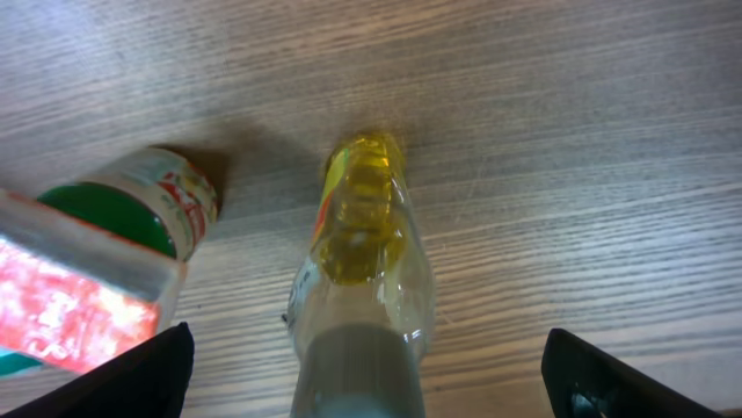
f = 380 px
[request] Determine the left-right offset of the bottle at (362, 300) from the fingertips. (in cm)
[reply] left: 0.1 cm
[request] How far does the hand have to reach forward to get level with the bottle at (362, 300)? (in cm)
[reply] 0.6 cm
